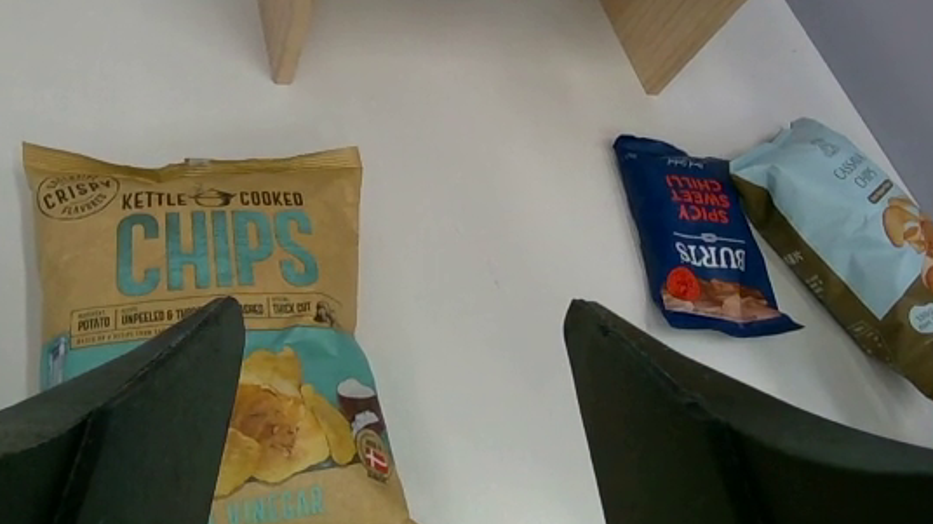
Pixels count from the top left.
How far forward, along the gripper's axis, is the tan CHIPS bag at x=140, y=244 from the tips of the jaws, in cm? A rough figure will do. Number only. 15
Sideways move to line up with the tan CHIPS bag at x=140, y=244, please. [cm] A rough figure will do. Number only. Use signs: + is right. -15
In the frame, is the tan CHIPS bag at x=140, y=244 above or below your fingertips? above
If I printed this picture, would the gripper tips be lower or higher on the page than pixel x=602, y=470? higher
